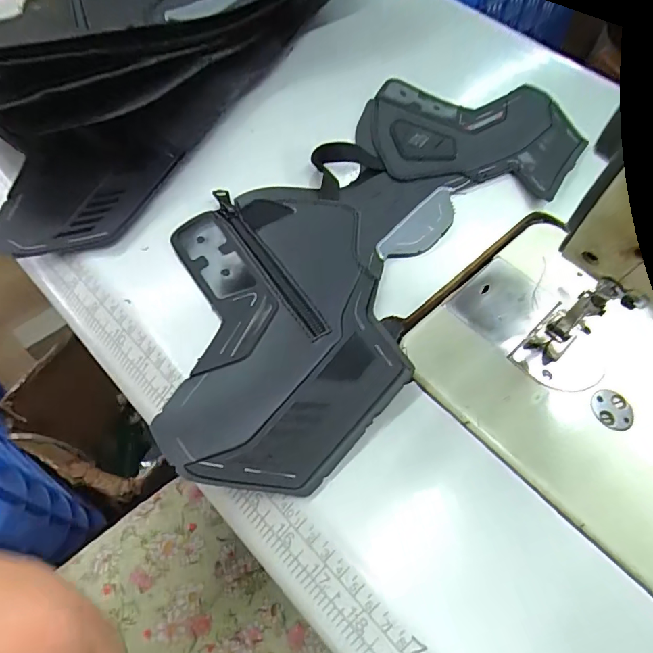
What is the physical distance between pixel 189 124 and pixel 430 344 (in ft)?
0.81

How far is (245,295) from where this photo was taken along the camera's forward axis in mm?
290

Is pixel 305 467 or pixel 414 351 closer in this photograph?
pixel 305 467

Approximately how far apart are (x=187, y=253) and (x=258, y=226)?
5.1 cm

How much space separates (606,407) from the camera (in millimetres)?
276

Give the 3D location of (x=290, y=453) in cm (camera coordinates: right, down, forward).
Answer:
(-1.9, 6.6, 24.3)

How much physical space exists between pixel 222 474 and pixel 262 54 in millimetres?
364

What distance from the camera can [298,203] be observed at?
1.103 feet

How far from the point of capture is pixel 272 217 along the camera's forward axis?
0.33 m

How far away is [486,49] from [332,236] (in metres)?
0.62

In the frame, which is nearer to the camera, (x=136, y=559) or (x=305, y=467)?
(x=305, y=467)

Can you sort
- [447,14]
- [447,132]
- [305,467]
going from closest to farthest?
[305,467], [447,132], [447,14]

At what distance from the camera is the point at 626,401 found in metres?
0.28

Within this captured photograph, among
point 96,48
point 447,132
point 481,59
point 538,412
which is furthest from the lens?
point 481,59

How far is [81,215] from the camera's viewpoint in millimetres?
315

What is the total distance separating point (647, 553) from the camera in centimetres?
23.5

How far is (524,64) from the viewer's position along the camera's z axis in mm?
786

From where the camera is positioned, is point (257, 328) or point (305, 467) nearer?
point (305, 467)

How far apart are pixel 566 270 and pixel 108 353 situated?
30.8 cm

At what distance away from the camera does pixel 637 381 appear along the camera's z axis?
0.29m

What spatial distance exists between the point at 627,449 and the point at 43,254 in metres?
0.37

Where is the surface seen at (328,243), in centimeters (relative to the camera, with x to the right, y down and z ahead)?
(0.2, -5.5, 31.1)

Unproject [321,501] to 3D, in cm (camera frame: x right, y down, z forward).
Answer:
(-0.3, 8.8, 23.6)
